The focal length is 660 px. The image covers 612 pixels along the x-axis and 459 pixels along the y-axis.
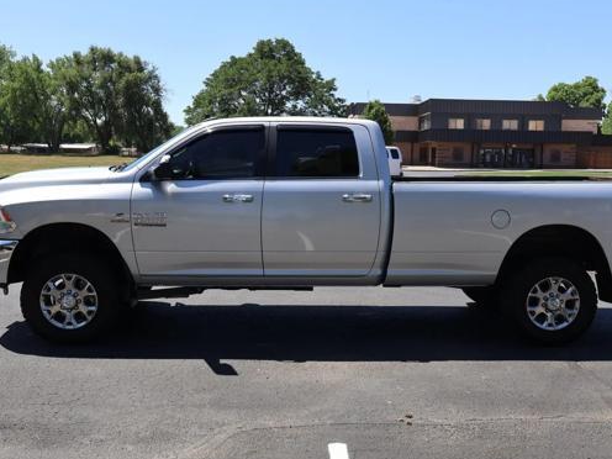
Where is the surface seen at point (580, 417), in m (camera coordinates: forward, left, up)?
(4.44, -1.88, -1.29)

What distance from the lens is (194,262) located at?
5.96m

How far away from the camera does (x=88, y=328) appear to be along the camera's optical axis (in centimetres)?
597

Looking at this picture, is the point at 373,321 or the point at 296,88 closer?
the point at 373,321

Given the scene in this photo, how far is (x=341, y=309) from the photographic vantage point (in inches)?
297

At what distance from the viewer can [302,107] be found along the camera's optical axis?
78401 mm

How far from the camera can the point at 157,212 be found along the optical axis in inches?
230

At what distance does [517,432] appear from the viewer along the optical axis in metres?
4.18

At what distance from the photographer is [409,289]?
8829mm

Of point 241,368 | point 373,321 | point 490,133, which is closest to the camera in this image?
point 241,368

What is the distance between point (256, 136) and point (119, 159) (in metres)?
76.1

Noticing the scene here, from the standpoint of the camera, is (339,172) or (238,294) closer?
(339,172)

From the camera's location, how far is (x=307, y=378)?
521 cm

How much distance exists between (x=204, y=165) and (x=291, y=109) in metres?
73.8

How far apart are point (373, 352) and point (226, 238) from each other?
167 cm

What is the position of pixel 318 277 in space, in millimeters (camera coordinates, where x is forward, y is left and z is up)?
(5999, -119, -434)

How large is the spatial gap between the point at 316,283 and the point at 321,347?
594 millimetres

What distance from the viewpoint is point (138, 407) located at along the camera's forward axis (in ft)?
15.1

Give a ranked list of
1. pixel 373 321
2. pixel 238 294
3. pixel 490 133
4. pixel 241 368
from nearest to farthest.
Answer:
pixel 241 368, pixel 373 321, pixel 238 294, pixel 490 133

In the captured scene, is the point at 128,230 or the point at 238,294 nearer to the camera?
the point at 128,230

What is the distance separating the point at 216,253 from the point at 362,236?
1316mm

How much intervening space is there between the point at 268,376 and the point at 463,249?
2.12m

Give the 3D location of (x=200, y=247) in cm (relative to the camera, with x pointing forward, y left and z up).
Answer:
(592, 94, -16)
